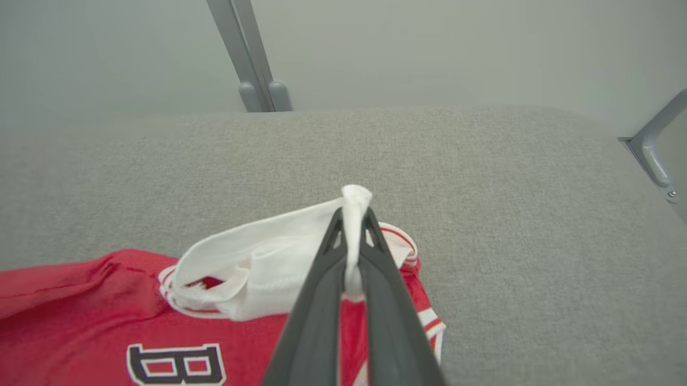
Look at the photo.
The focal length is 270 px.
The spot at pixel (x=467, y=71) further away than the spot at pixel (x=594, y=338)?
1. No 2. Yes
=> 2
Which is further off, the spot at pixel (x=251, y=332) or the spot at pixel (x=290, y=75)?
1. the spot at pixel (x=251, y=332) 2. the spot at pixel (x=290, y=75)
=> 2
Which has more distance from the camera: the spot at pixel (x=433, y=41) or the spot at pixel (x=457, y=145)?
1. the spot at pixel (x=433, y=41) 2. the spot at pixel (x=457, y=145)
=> 1
